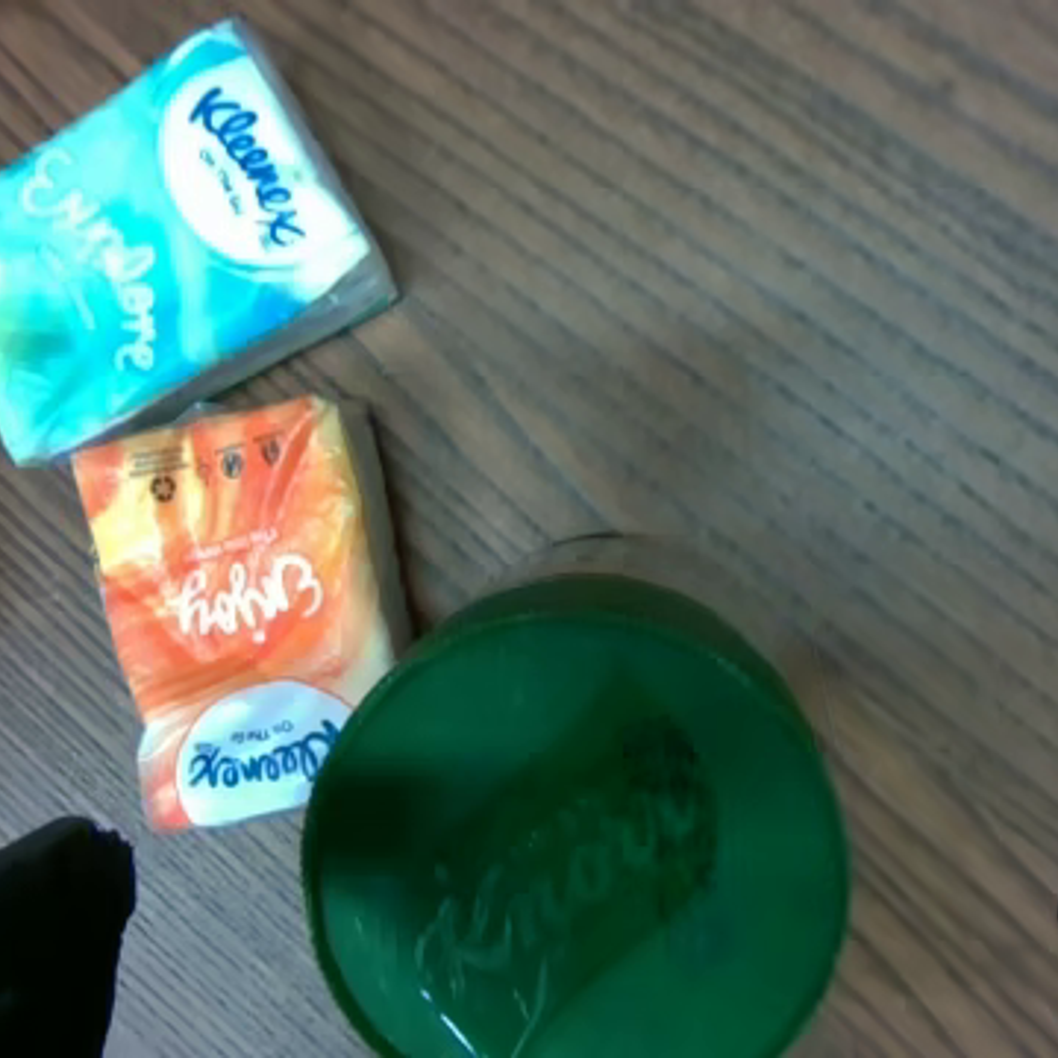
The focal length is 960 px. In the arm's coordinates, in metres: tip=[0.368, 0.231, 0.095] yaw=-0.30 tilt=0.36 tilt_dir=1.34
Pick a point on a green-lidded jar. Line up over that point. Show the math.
Green-lidded jar: at (580, 871)
Spot straight below the gripper: (617, 808)
Gap right in the picture ≈ -0.004 m
Gap up in the picture ≈ -0.008 m
Picture right, in the arm's axes = (cos(yaw), sin(yaw)) = (cos(-0.30), sin(-0.30)) = (0.955, -0.296)
Picture up, in the arm's axes = (-sin(yaw), cos(yaw)) = (0.296, 0.955)
Move = gap right * picture right + gap up * picture up = -0.004 * (0.955, -0.296) + (-0.008) * (0.296, 0.955) = (-0.006, -0.006) m
Target = tip + move = (0.368, 0.231) + (-0.006, -0.006) = (0.362, 0.225) m
Distance to move = sqrt((-0.006)^2 + (-0.006)^2) = 0.008 m
Already lined up (within 0.02 m)? 0.008 < 0.02, so yes
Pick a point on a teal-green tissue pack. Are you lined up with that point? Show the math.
Teal-green tissue pack: at (157, 254)
Spot straight below the gripper: (617, 808)
Gap right in the picture ≈ -0.084 m
Gap up in the picture ≈ 0.078 m
Picture right, in the arm's axes = (cos(yaw), sin(yaw)) = (cos(-0.30), sin(-0.30)) = (0.955, -0.296)
Picture up, in the arm's axes = (-sin(yaw), cos(yaw)) = (0.296, 0.955)
Move = gap right * picture right + gap up * picture up = -0.084 * (0.955, -0.296) + 0.078 * (0.296, 0.955) = (-0.057, 0.099) m
Target = tip + move = (0.368, 0.231) + (-0.057, 0.099) = (0.311, 0.330) m
Distance to move = sqrt((-0.057)^2 + 0.099^2) = 0.114 m
Lined up (within 0.02 m)? 0.114 >= 0.02, so no
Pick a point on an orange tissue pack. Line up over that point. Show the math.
Orange tissue pack: at (233, 501)
Spot straight below the gripper: (617, 808)
Gap right in the picture ≈ -0.072 m
Gap up in the picture ≈ 0.033 m
Picture right, in the arm's axes = (cos(yaw), sin(yaw)) = (cos(-0.30), sin(-0.30)) = (0.955, -0.296)
Picture up, in the arm's axes = (-sin(yaw), cos(yaw)) = (0.296, 0.955)
Move = gap right * picture right + gap up * picture up = -0.072 * (0.955, -0.296) + 0.033 * (0.296, 0.955) = (-0.059, 0.053) m
Target = tip + move = (0.368, 0.231) + (-0.059, 0.053) = (0.309, 0.284) m
Distance to move = sqrt((-0.059)^2 + 0.053^2) = 0.079 m
Already lined up (within 0.02 m)? 0.079 >= 0.02, so no
